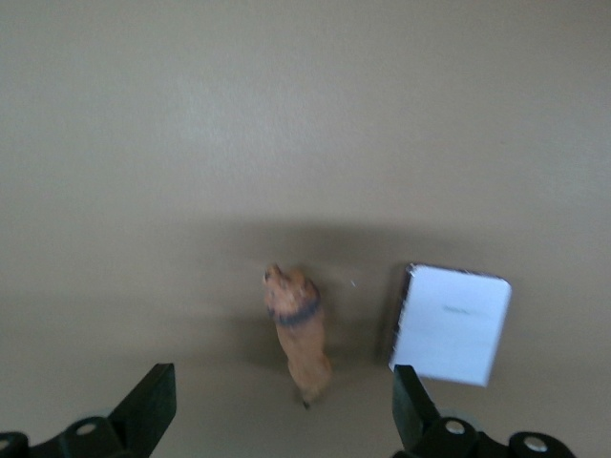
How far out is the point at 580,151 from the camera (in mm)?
278

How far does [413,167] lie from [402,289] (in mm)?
94

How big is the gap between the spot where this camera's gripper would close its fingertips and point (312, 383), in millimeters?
92

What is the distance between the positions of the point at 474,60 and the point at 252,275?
22.5cm

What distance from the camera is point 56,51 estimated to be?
250 mm

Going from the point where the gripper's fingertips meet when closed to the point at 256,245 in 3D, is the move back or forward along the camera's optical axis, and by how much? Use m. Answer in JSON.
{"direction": "forward", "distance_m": 0.112}

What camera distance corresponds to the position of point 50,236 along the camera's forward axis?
0.880 feet

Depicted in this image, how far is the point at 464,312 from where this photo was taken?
0.922 ft

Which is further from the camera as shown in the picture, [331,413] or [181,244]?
[331,413]

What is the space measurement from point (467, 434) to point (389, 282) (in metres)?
0.187

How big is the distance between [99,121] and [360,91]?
0.608 feet

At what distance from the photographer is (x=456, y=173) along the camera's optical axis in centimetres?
27.5

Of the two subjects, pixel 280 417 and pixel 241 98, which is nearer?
pixel 241 98

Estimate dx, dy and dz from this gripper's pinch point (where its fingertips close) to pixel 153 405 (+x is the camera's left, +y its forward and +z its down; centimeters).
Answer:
(4.4, -3.6, -0.2)

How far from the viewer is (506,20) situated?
261mm

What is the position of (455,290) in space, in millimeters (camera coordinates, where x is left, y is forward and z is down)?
(-111, 279, 43)

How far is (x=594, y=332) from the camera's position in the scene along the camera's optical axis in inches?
11.84

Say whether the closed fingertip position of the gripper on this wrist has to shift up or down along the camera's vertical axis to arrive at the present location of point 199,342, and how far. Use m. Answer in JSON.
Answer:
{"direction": "down", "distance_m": 0.022}

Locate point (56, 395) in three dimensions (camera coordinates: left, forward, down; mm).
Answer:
(197, 286, 127)

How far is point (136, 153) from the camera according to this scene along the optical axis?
0.262 metres

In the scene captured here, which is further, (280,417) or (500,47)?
(280,417)

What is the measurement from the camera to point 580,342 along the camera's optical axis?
0.301 meters

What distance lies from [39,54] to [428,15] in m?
0.269

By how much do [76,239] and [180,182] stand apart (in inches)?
3.46

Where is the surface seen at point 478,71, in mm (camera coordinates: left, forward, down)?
(-123, 265, -117)
